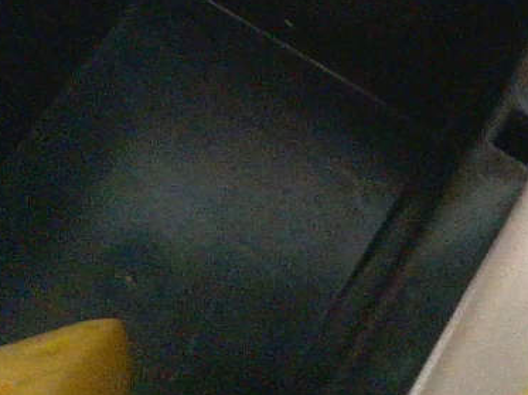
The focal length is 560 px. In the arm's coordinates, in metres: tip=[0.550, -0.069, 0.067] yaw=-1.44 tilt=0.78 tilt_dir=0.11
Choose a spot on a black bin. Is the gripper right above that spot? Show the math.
Black bin: at (208, 169)
Going straight down, the gripper lands at: (307, 342)
Error right in the picture ~ -0.027 m
Error up in the picture ~ 0.044 m
Picture right, in the arm's axes = (cos(yaw), sin(yaw)) = (cos(-1.44), sin(-1.44)) = (0.130, -0.991)
Picture up, in the arm's axes = (-sin(yaw), cos(yaw)) = (0.991, 0.130)
Move = error right * picture right + error up * picture up = -0.027 * (0.130, -0.991) + 0.044 * (0.991, 0.130) = (0.040, 0.032) m
Goal = tip + move = (0.550, -0.069) + (0.040, 0.032) = (0.590, -0.037) m
Distance to move = sqrt(0.040**2 + 0.032**2) = 0.051 m
Lined up (within 0.02 m)? 0.051 >= 0.02, so no
